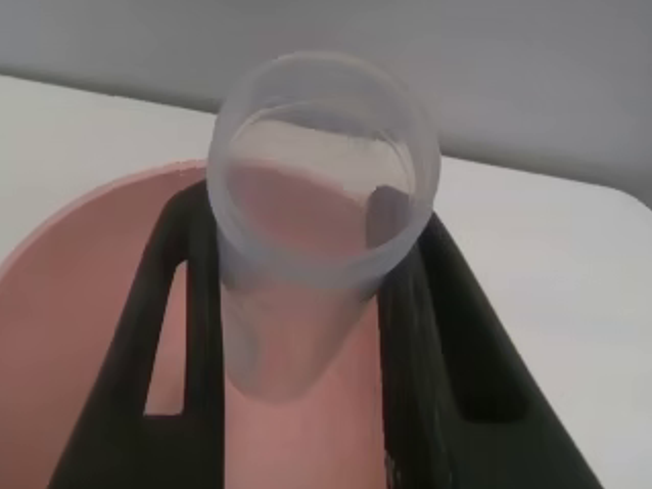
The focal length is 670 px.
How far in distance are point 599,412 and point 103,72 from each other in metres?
0.246

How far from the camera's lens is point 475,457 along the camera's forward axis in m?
0.077

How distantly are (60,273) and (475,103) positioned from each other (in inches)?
6.99

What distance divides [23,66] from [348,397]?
205 millimetres

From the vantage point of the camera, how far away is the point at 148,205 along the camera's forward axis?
0.203 metres

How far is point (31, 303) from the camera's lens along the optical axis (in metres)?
0.186

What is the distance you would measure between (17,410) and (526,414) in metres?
0.154

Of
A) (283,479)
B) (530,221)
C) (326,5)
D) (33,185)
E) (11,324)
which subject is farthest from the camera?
(530,221)

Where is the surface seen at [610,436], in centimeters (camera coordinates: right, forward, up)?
(10.4, 26.1, -7.1)

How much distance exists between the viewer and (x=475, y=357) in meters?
0.091

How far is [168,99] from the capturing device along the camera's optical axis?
11.63 inches

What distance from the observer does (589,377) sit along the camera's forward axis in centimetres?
27.0

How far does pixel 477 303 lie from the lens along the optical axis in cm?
9.7

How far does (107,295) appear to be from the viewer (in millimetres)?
211

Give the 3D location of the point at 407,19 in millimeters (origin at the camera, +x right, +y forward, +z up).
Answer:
(29, 243, 81)

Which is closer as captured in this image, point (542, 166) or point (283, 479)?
point (283, 479)

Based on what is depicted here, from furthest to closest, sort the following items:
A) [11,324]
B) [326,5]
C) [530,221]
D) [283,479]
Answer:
[530,221] → [326,5] → [283,479] → [11,324]

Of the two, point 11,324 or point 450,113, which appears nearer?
point 11,324

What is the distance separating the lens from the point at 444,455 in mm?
77

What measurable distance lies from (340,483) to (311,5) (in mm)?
166

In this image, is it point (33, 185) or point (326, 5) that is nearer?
point (326, 5)

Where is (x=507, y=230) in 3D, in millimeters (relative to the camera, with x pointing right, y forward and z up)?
(76, 293, 6)

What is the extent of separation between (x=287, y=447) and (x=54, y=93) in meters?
0.188
